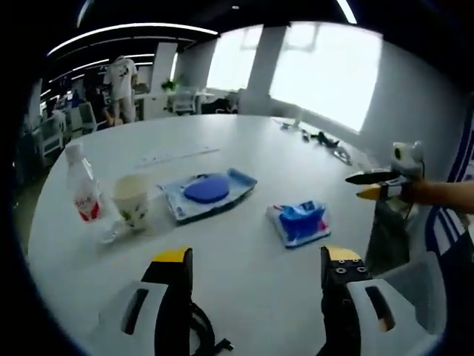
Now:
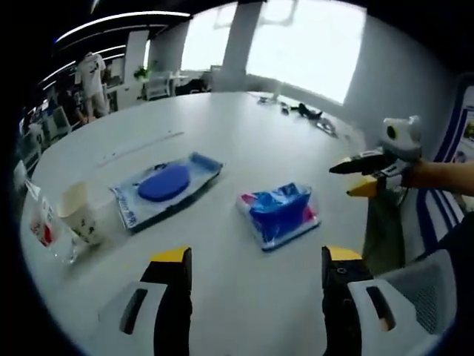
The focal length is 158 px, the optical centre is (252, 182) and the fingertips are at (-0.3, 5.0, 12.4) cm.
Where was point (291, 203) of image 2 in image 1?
[309, 215]
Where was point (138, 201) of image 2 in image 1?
[184, 200]
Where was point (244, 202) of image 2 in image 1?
[274, 210]
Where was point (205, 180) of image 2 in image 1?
[243, 191]
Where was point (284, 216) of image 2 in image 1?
[303, 224]
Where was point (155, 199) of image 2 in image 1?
[201, 200]
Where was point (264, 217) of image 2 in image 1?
[289, 223]
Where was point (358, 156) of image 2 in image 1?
[369, 172]
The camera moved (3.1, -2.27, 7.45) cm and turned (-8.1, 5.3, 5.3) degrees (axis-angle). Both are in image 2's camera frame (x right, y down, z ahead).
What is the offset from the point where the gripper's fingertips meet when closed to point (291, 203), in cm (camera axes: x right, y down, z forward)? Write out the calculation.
In image 1: (309, 215)
Lens distortion: too large to triangulate
Depth ≈ 25.7 cm
Right of the camera ≈ 6.5 cm
Down from the camera ≈ 3.5 cm
From the fingertips = (right, down, depth) - fingertips = (6.5, 3.5, 25.7) - (-0.3, 5.0, 12.4) = (6.8, -1.5, 13.3) cm
Would the fingertips close on that exact spot? no
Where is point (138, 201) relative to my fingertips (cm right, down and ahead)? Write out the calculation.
In image 1: (184, 200)
Lens distortion: too large to triangulate
Depth ≈ 21.6 cm
Right of the camera ≈ -19.6 cm
Down from the camera ≈ 3.2 cm
From the fingertips = (right, down, depth) - fingertips = (-19.6, 3.2, 21.6) - (-0.3, 5.0, 12.4) = (-19.3, -1.8, 9.2) cm
Would the fingertips close on that exact spot? no
